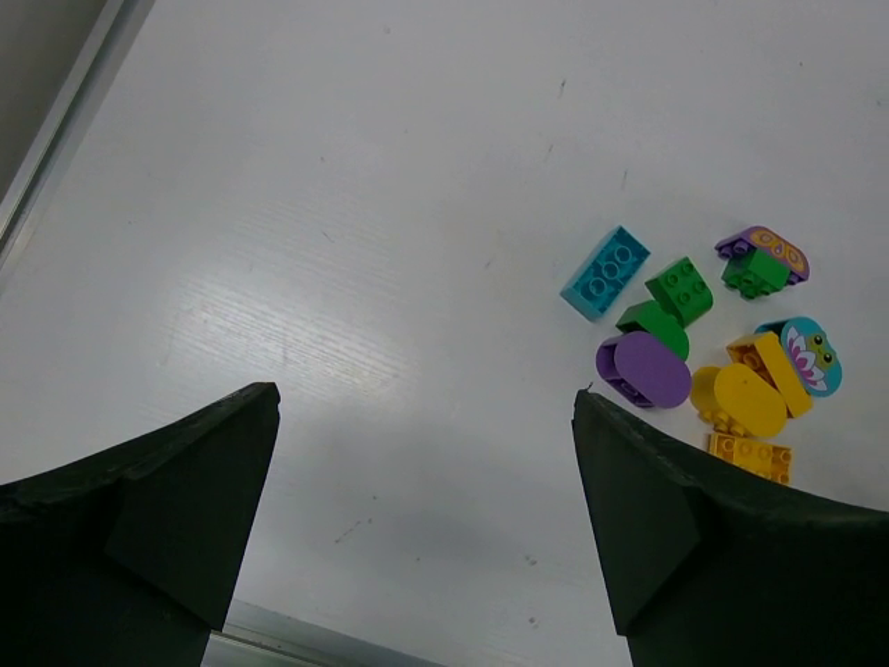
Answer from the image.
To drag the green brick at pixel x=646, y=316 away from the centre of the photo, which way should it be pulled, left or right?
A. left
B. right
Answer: B
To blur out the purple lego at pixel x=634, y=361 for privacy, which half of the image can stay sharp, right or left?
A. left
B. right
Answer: A
